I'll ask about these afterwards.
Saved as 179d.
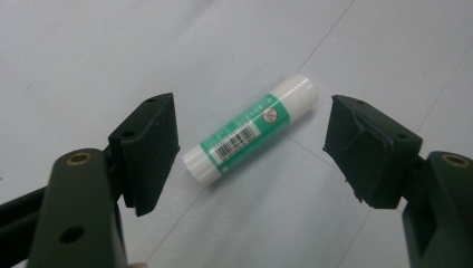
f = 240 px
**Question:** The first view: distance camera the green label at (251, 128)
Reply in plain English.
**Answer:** Somewhere near 0.150 meters.

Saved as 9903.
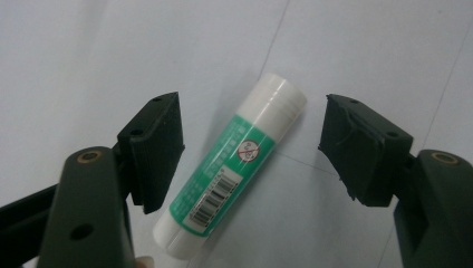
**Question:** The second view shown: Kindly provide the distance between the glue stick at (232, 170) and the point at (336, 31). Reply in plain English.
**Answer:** That's roughly 0.092 meters.

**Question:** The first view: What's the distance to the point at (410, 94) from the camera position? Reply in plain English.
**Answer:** Somewhere near 0.171 meters.

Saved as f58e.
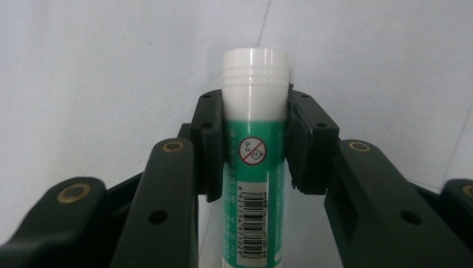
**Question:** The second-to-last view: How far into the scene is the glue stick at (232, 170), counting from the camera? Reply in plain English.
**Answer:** That's 0.109 meters.

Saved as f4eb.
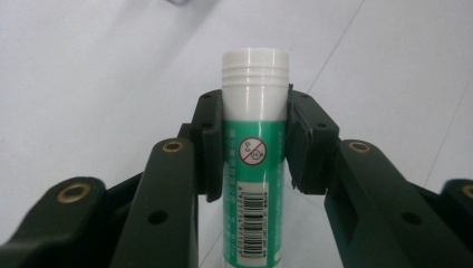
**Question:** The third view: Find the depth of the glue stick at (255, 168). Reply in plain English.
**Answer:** Estimated at 0.078 meters.

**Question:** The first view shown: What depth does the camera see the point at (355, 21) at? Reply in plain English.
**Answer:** The point at (355, 21) sits about 0.196 meters away.

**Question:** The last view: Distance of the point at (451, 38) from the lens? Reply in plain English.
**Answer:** The camera is 0.182 meters from the point at (451, 38).

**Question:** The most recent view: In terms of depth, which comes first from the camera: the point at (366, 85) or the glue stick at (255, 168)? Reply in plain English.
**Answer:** I'd say the glue stick at (255, 168).

